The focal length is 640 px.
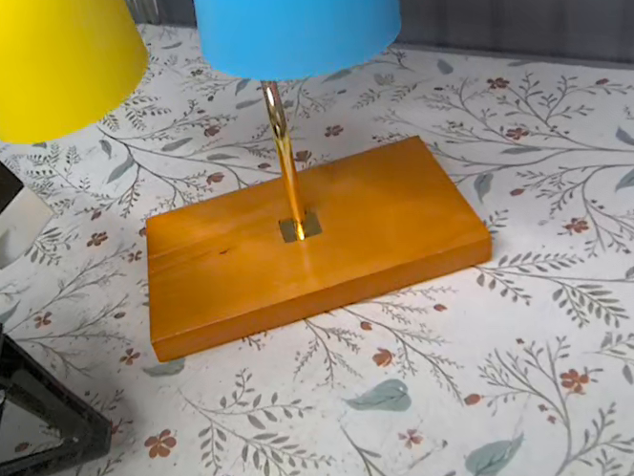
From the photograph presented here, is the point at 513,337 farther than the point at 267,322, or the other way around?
the point at 267,322

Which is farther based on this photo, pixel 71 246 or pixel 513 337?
pixel 71 246

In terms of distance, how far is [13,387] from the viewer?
27.9 cm

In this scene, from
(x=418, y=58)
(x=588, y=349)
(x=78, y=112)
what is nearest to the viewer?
(x=78, y=112)

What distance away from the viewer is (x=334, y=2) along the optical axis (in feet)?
0.907

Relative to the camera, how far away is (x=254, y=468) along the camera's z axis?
33.2 centimetres

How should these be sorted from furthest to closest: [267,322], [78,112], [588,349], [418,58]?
[418,58]
[267,322]
[588,349]
[78,112]

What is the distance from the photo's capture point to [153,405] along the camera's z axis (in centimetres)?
37.2

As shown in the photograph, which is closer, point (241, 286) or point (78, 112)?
point (78, 112)

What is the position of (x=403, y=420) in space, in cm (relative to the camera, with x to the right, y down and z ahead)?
(4.2, 8.6, 34.0)

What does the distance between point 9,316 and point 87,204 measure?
119 millimetres

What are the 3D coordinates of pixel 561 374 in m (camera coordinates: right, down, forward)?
(0.123, 0.064, 0.344)

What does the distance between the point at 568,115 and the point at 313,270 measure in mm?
248

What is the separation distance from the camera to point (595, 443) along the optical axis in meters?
0.315

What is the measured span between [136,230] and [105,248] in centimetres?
2.6

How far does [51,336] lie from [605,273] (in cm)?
35.1

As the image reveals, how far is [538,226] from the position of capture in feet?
1.399

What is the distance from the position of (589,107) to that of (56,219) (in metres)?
0.436

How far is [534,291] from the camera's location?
388mm

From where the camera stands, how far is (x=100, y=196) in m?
0.536

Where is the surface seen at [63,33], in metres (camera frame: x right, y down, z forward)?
(-0.105, -0.079, 0.252)

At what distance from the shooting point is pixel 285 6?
0.898 feet

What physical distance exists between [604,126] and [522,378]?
23.0 cm
